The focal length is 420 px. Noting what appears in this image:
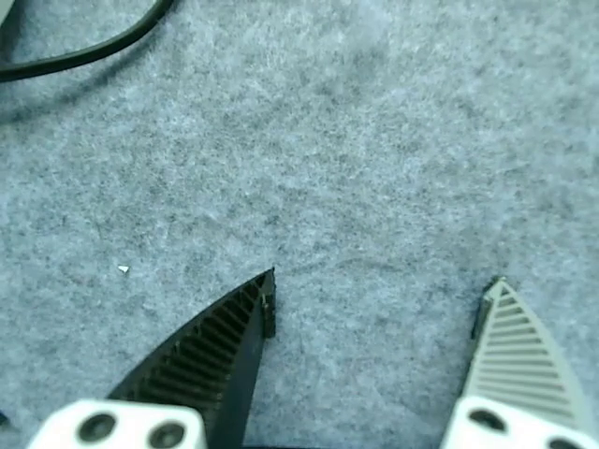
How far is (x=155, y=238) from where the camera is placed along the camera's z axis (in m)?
0.128

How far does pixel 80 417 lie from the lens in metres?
0.072

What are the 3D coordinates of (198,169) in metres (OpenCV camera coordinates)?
(-0.030, -0.016, 0.125)

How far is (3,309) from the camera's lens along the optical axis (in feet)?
0.451

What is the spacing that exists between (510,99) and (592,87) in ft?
0.068

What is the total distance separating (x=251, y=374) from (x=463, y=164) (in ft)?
0.258

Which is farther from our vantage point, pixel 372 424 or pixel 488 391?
pixel 372 424

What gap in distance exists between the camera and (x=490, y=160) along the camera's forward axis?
0.113m

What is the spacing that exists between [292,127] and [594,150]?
8.0cm

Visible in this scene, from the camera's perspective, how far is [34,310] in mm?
136

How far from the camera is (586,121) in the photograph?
110mm

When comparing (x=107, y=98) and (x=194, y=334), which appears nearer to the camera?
(x=194, y=334)

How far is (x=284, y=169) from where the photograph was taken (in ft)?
0.398

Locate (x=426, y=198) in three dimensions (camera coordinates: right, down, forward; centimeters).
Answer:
(3.5, -0.7, 11.6)

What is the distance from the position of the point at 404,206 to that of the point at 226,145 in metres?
0.054

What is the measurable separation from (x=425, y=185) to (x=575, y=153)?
0.039m

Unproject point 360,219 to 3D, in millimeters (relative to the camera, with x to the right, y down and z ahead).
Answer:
(17, -2, 119)

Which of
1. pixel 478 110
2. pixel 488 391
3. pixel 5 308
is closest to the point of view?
pixel 488 391

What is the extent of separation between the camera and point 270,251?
123mm

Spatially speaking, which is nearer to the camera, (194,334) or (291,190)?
(194,334)

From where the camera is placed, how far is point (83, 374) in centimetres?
13.4

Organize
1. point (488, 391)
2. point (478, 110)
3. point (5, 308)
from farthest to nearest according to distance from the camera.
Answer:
point (5, 308), point (478, 110), point (488, 391)

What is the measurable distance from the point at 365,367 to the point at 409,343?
14 mm
